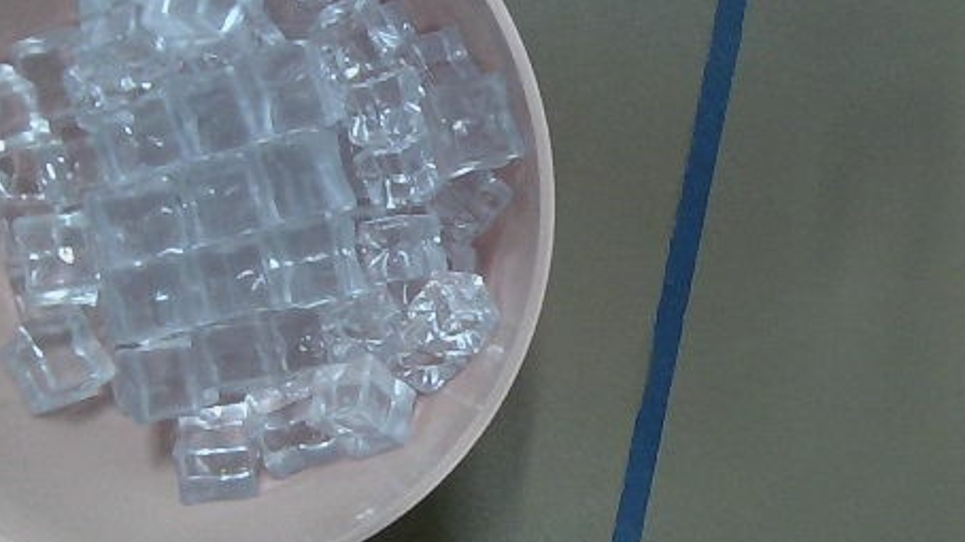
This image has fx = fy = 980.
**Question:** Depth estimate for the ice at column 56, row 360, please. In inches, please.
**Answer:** 12 in.

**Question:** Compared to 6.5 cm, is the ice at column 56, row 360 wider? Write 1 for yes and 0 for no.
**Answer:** 0

